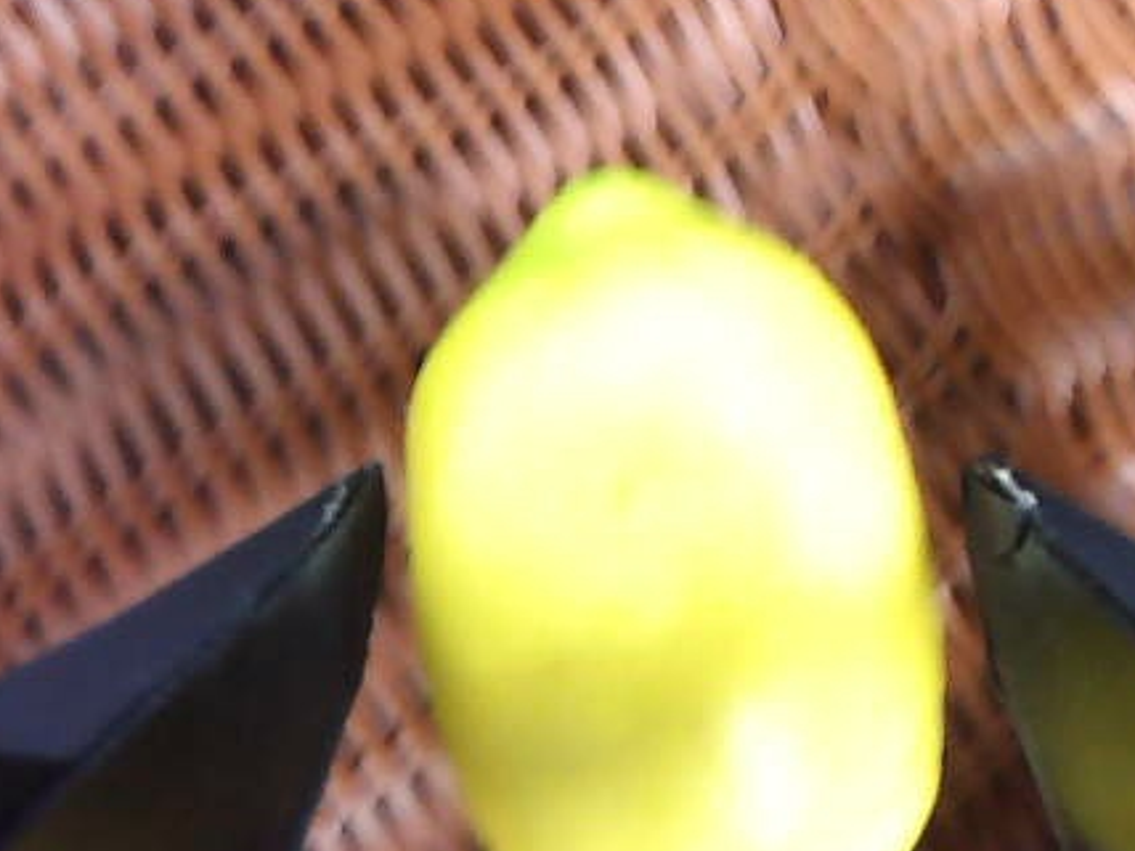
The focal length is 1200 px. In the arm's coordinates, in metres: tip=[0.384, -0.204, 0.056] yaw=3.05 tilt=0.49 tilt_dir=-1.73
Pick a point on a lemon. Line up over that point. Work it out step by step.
Lemon: at (680, 629)
Where the gripper would land: (670, 483)
Error right in the image ≈ -0.001 m
Error up in the image ≈ -0.009 m
Image right, in the arm's axes = (cos(yaw), sin(yaw)) = (cos(3.05), sin(3.05)) = (-0.996, 0.091)
Image up, in the arm's axes = (-sin(yaw), cos(yaw)) = (-0.091, -0.996)
Move = error right · image right + error up · image up = -0.001 · (-0.996, 0.091) + (-0.009) · (-0.091, -0.996) = (0.002, 0.009) m
New position = tip + move = (0.384, -0.204) + (0.002, 0.009) = (0.386, -0.195) m
Length of the move = √(0.002² + 0.009²) = 0.009 m
Lined up before the move (within 0.02 m)? 0.009 < 0.02, so yes
